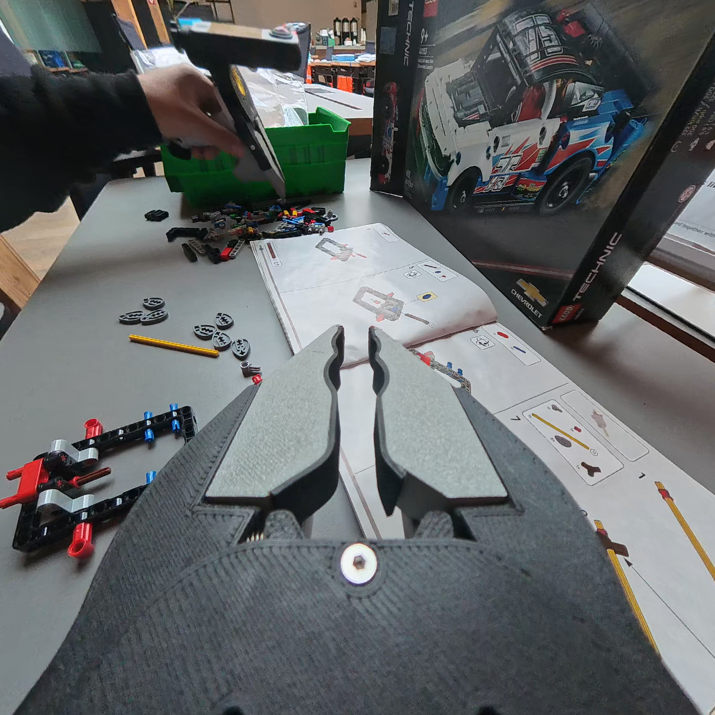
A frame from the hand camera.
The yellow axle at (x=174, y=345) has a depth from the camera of 260mm.
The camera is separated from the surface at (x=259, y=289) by 331mm.
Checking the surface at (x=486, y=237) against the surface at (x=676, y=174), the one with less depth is the surface at (x=676, y=174).
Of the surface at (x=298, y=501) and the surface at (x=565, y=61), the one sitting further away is the surface at (x=565, y=61).
